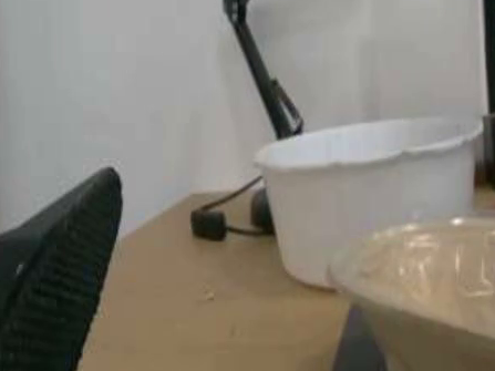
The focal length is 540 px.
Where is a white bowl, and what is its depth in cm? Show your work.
Pixel: (349, 182)
Endpoints: (274, 221), (474, 167)
Apparent size = √((474 − 274)² + (221 − 167)²) = 207 px
True size ≈ 18.1 cm
Depth = focal length × true size ÷ apparent size = 540 × 18.1 ÷ 207 = 47.2 cm
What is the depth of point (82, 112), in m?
0.961
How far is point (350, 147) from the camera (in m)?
0.635
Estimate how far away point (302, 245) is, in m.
0.481
